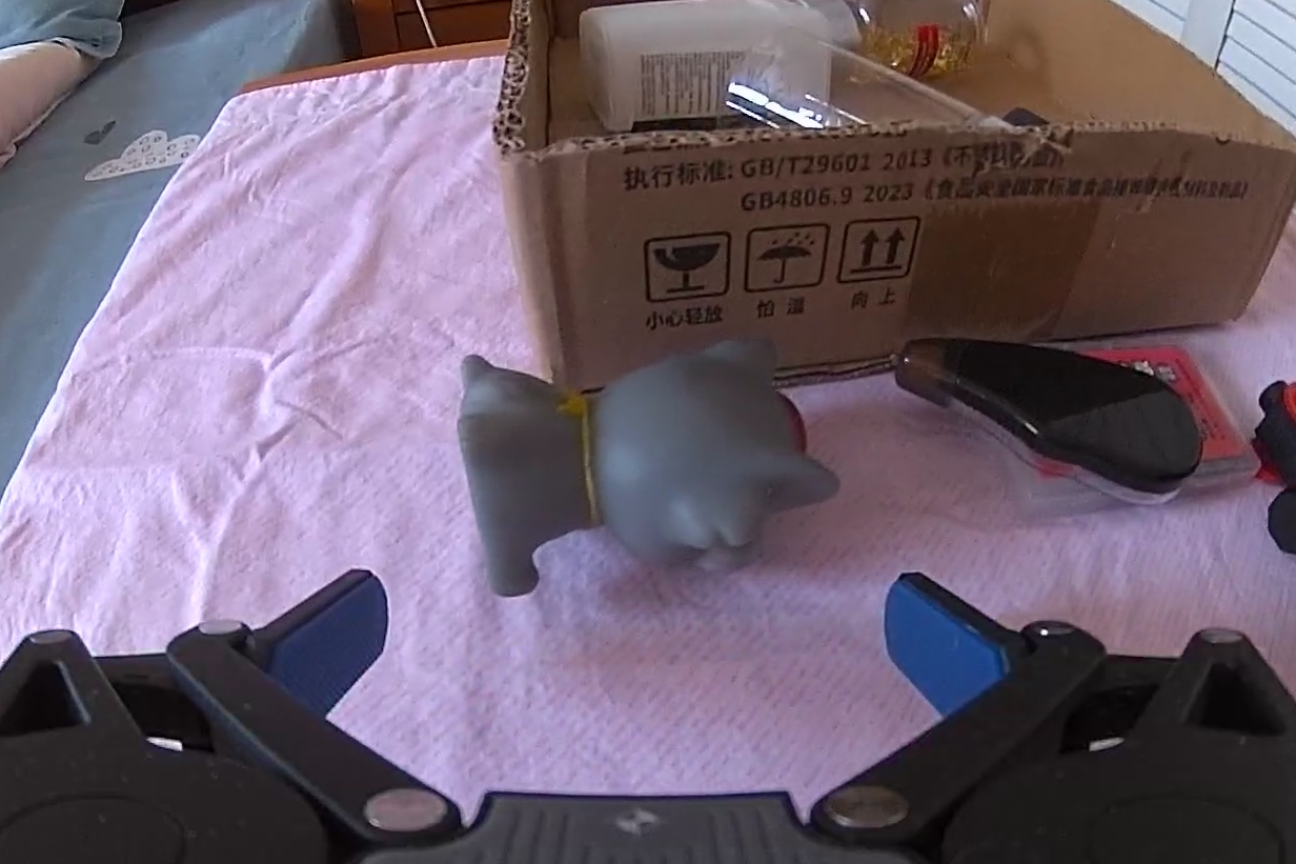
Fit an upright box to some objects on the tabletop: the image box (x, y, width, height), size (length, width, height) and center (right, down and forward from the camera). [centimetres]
- gray cat figurine: [459, 340, 379, 257]; [6.8, 4.4, 4.8]; [-0.1, 1.3, 16.5] cm

